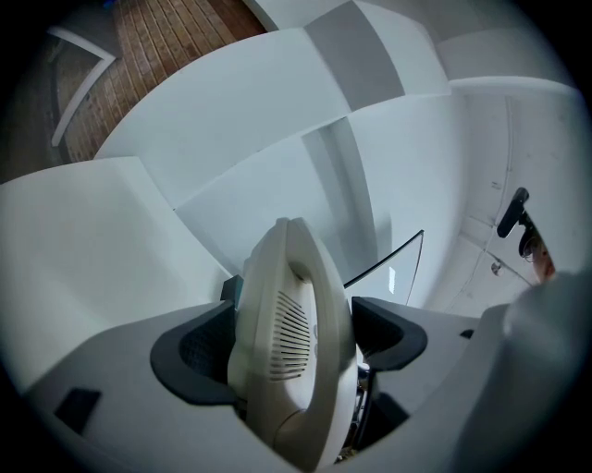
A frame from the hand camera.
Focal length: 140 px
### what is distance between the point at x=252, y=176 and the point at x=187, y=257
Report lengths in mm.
Straight line: 387 mm.

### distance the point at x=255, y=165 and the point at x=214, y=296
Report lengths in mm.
Around 500 mm, point to point.

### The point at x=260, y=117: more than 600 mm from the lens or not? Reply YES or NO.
NO

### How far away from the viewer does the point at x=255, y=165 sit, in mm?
That's 521 mm.

